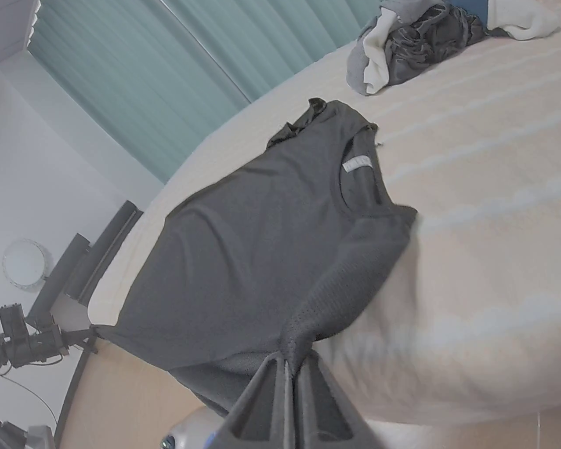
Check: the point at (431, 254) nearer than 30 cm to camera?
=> yes
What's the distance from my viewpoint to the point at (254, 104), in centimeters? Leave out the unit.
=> 133.1
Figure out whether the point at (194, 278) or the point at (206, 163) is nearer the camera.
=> point at (194, 278)
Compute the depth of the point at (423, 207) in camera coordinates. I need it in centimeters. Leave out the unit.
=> 16.7
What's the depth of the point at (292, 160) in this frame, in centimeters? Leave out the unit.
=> 34.4
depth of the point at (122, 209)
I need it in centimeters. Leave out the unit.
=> 222.0
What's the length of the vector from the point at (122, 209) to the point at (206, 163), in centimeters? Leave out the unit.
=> 196.0
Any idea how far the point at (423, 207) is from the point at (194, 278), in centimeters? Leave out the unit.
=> 29.9
